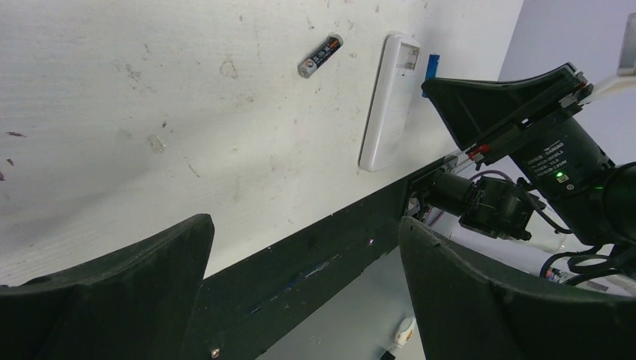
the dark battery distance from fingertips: 133 millimeters
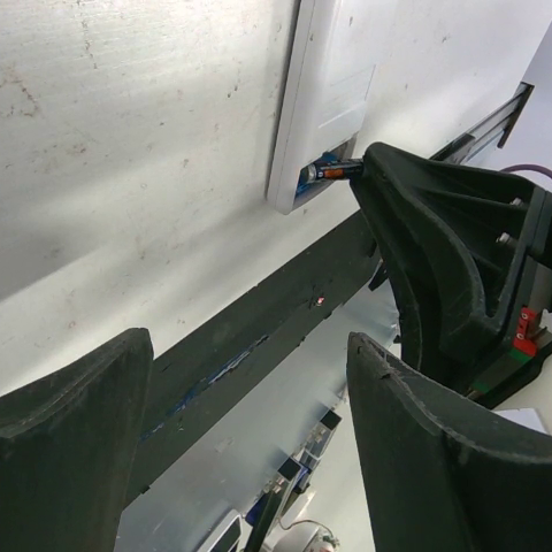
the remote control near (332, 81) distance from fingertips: 112 millimeters
